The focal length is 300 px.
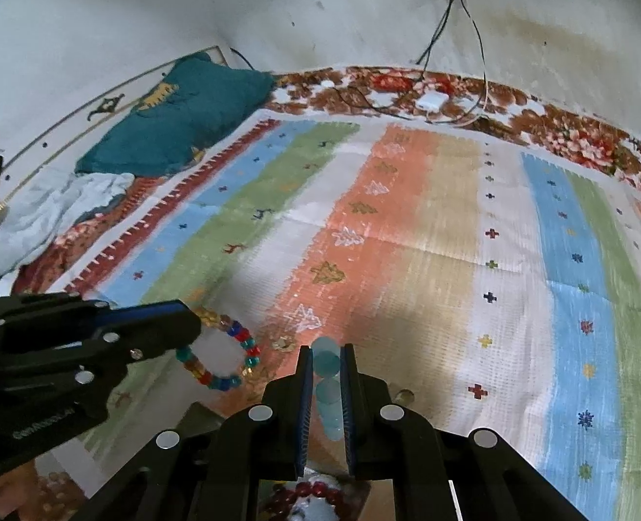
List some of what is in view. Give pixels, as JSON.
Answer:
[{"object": "pale blue bead bracelet", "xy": [327, 385]}]

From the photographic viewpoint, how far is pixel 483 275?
32.6cm

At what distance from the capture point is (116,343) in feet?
0.32

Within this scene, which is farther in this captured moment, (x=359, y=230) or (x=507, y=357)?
(x=359, y=230)

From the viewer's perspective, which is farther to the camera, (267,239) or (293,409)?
(267,239)

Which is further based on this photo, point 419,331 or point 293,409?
point 419,331

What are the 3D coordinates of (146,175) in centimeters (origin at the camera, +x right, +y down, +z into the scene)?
(-42.7, -21.6, 63.0)

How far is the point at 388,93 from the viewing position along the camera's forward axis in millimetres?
806

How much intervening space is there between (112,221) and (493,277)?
0.68m

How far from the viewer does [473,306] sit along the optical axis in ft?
0.98

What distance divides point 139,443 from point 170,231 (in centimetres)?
34.2

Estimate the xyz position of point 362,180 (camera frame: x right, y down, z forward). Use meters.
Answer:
(0.071, -0.138, 0.500)

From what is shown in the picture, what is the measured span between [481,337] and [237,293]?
0.919 ft

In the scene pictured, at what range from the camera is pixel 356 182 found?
1.621ft

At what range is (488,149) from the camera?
1.822ft

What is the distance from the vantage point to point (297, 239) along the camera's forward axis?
0.41 meters

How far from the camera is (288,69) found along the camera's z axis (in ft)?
3.39

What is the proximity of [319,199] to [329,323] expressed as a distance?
0.23 metres
